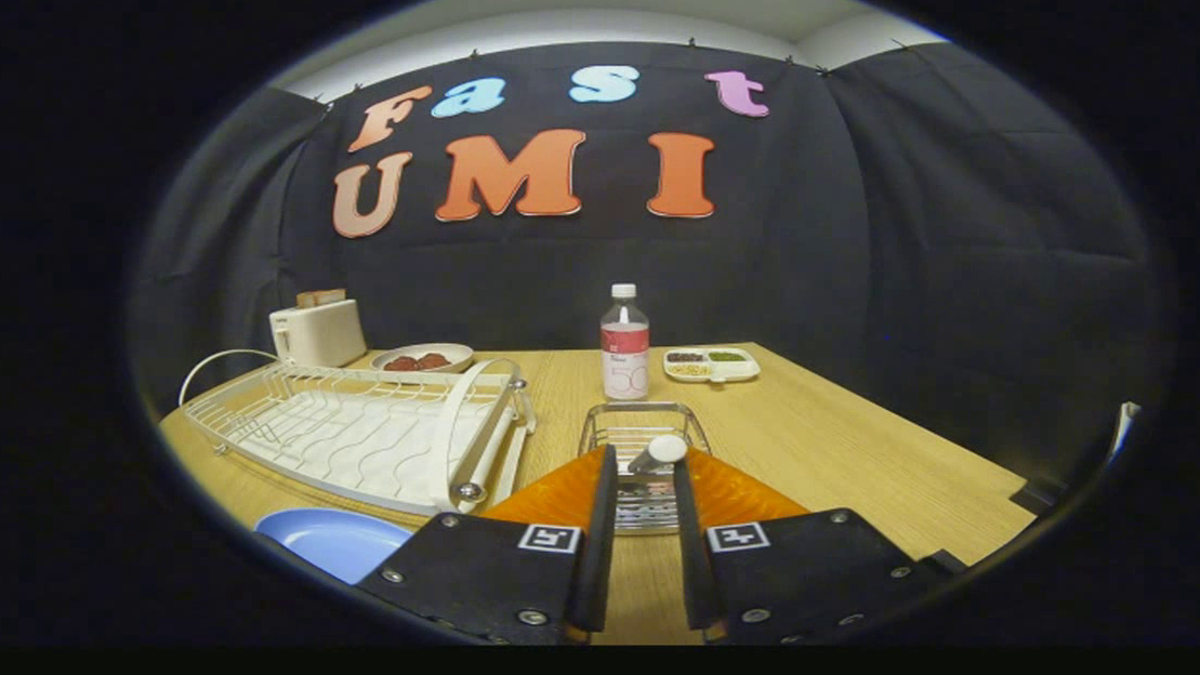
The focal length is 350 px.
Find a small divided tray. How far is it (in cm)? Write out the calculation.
Pixel: (711, 364)
Endpoints: (662, 365), (759, 365)
Apparent span = 759 - 662 = 97 px
Actual span ≈ 17.6 cm
Distance from the camera = focal length * actual span / apparent span = 350 * 17.6 / 97 = 63.5 cm
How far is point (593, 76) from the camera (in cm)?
64.5
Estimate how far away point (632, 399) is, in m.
0.470
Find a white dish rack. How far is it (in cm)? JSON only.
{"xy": [359, 428], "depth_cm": 31.0}
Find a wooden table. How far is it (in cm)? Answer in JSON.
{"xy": [852, 445], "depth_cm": 32.6}
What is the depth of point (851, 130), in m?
0.731
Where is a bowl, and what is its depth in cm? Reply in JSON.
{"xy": [424, 358], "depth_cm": 57.5}
